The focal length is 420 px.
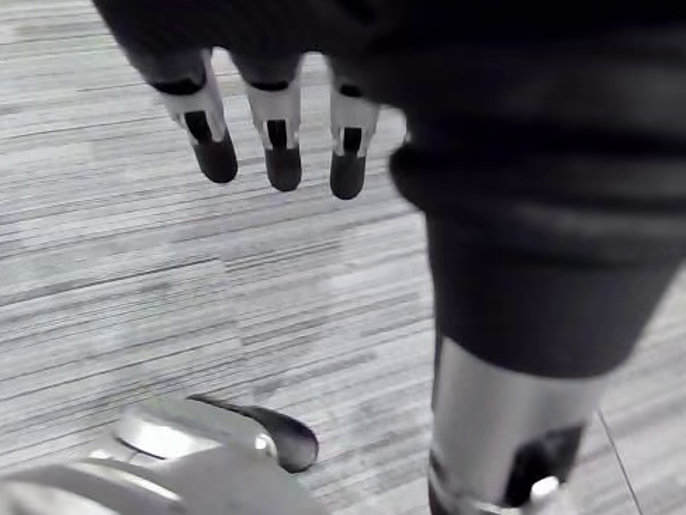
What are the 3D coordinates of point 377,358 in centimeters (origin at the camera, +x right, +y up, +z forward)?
(4.5, -13.5, 55.9)

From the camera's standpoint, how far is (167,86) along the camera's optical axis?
10.0 cm

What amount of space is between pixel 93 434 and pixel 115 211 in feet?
0.93

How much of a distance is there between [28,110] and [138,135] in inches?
5.92

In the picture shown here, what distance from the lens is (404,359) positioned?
1.855ft

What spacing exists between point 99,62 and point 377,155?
0.44 metres

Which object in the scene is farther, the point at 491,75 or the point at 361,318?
the point at 361,318

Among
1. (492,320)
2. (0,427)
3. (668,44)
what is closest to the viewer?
(668,44)

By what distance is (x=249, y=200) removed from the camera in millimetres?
612

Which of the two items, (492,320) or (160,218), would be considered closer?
(492,320)

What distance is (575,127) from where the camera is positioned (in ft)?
0.15

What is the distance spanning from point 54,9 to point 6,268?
0.42m

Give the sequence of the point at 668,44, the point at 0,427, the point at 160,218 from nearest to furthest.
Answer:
the point at 668,44, the point at 0,427, the point at 160,218

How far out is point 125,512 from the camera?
0.16 meters

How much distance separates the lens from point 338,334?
22.13 inches

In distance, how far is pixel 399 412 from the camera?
1.770ft

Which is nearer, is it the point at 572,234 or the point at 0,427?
the point at 572,234

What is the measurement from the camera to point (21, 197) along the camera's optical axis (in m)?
0.56

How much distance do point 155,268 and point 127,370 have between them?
134 millimetres

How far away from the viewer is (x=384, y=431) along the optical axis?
1.735ft

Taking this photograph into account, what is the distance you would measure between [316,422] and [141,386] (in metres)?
0.22

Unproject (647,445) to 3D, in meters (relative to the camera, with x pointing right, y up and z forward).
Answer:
(0.422, -0.262, 0.587)

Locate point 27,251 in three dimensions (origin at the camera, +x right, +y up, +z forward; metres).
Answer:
(-0.403, 0.007, 0.534)
